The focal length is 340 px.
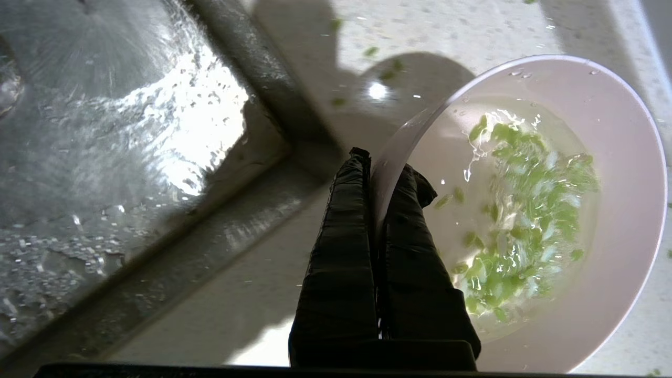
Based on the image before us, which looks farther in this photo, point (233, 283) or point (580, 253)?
point (233, 283)

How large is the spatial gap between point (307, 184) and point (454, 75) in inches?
5.09

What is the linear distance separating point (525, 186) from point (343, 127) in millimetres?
116

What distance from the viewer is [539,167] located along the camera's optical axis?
0.557 ft

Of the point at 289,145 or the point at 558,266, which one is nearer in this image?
the point at 558,266

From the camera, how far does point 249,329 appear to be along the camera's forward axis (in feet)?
0.78

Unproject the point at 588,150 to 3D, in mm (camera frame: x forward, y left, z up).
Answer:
(166, -122, 22)

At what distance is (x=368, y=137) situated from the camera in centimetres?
23.6

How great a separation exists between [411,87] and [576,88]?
0.355ft

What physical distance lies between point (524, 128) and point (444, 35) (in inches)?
4.14

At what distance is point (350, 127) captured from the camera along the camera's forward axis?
0.761ft

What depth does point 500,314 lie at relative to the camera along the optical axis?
0.568 ft

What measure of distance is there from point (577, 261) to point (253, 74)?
0.696 feet

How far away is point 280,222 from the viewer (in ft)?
0.76

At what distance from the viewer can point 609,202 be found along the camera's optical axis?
0.17 metres

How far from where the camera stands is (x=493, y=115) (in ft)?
0.55

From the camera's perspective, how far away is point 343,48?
22.1cm

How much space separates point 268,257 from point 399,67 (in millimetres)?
158

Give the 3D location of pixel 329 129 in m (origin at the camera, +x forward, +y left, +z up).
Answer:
(0.230, 0.006, 0.044)

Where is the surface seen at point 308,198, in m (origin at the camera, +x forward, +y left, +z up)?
(0.232, 0.020, -0.002)

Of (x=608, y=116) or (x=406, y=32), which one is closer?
(x=608, y=116)
